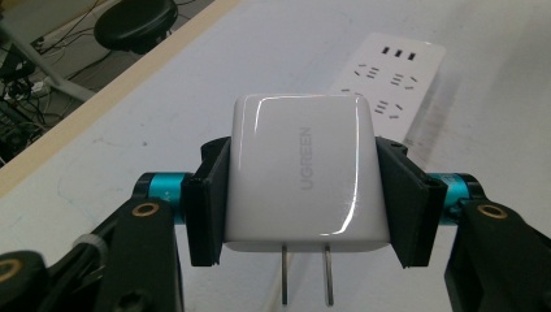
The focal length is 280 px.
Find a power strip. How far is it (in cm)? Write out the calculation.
Position in the image: (389, 72)
Edges: (348, 62), (423, 97)
Size in the image = sqrt((423 - 348)^2 + (97 - 62)^2) = 83 px
Real size: about 8.5 cm
Depth = focal length * real size / size in the image = 280 * 8.5 / 83 = 28.7 cm
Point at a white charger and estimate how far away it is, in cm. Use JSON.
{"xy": [307, 200], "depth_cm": 7.8}
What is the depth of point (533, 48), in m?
0.322
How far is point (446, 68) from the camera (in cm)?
32.3
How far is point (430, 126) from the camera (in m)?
0.280
